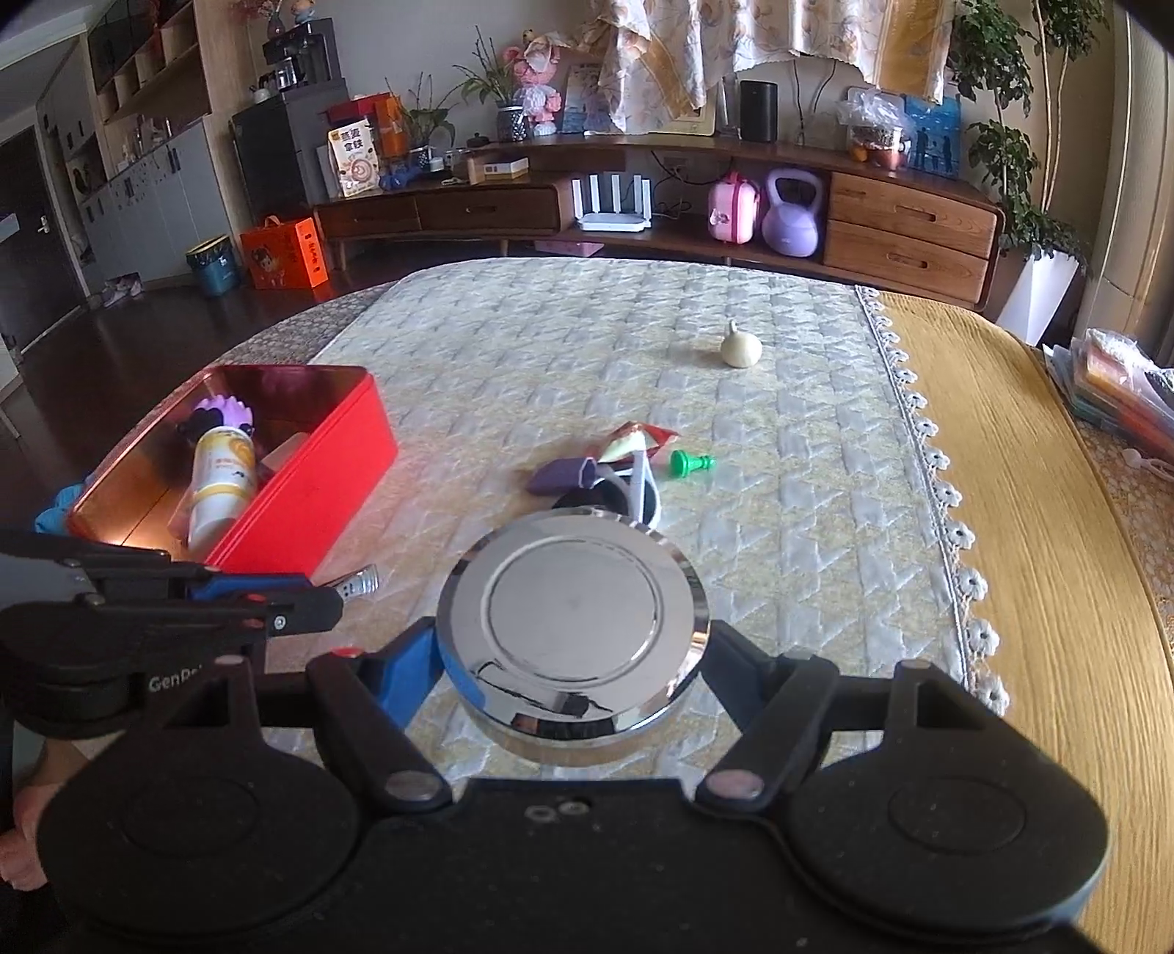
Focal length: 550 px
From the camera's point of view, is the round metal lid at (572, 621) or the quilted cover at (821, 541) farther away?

quilted cover

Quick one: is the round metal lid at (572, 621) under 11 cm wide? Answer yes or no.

Yes

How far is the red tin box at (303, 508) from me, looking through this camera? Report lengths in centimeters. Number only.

26.9

